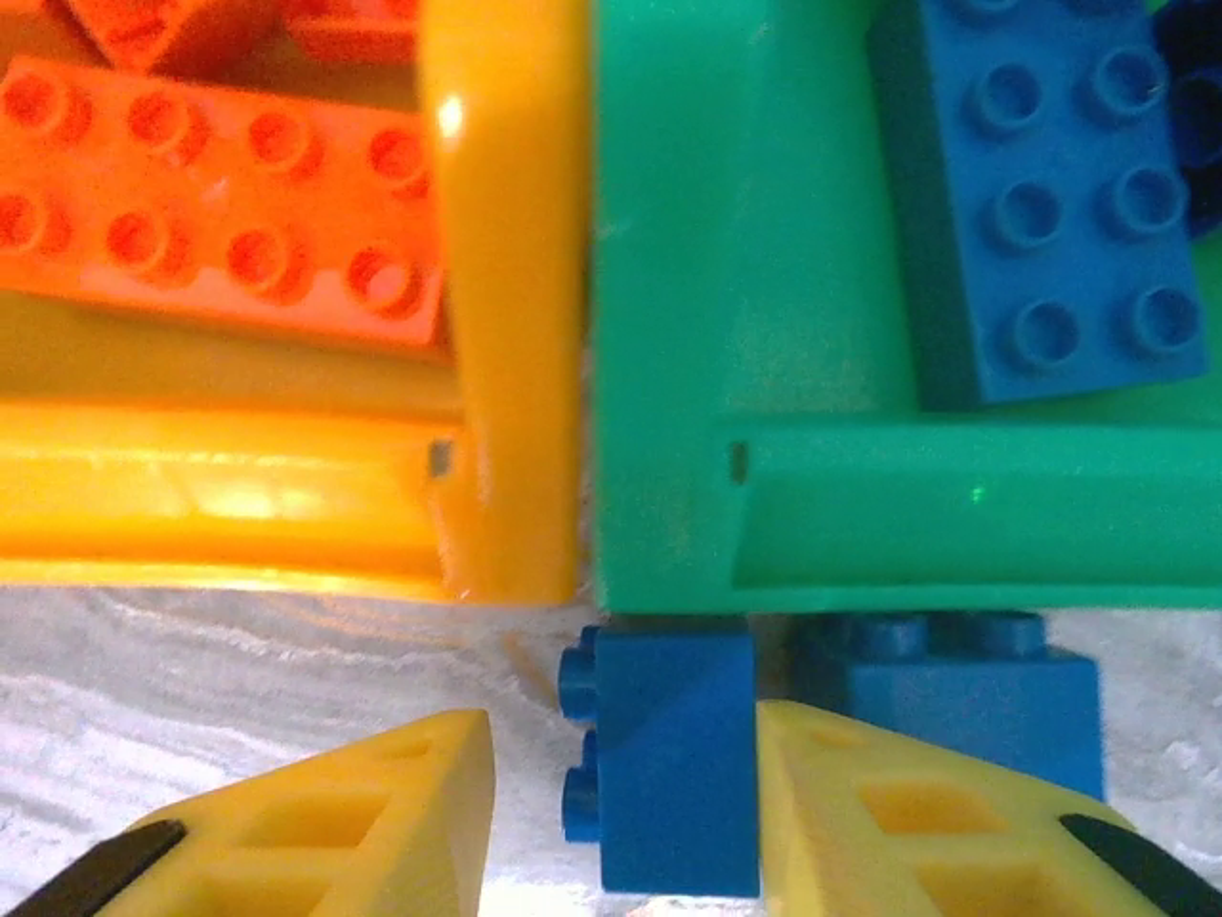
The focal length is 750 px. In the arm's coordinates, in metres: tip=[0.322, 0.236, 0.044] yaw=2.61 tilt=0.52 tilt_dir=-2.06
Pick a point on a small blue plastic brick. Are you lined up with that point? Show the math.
Small blue plastic brick: at (667, 767)
Spot straight below the gripper: (622, 741)
Offset right in the image ≈ 0.005 m
Offset up in the image ≈ -0.001 m
Image right, in the arm's axes = (cos(yaw), sin(yaw)) = (cos(2.61), sin(2.61)) = (-0.862, 0.507)
Image up, in the arm's axes = (-sin(yaw), cos(yaw)) = (-0.507, -0.862)
Move = offset right × image right + offset up × image up = 0.005 × (-0.862, 0.507) + (-0.001) × (-0.507, -0.862) = (-0.004, 0.003) m
New position = tip + move = (0.322, 0.236) + (-0.004, 0.003) = (0.318, 0.239) m
Distance to move = √((-0.004)² + 0.003²) = 0.005 m
Lined up (within 0.02 m)? 0.005 < 0.02, so yes
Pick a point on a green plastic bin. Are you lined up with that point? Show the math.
Green plastic bin: at (766, 287)
Spot straight below the gripper: (622, 741)
Offset right in the image ≈ 0.023 m
Offset up in the image ≈ 0.065 m
Image right, in the arm's axes = (cos(yaw), sin(yaw)) = (cos(2.61), sin(2.61)) = (-0.862, 0.507)
Image up, in the arm's axes = (-sin(yaw), cos(yaw)) = (-0.507, -0.862)
Move = offset right × image right + offset up × image up = 0.023 × (-0.862, 0.507) + 0.065 × (-0.507, -0.862) = (-0.053, -0.044) m
New position = tip + move = (0.322, 0.236) + (-0.053, -0.044) = (0.269, 0.192) m
Distance to move = √((-0.053)² + (-0.044)²) = 0.069 m
Lined up (within 0.02 m)? 0.069 ≥ 0.02, so no
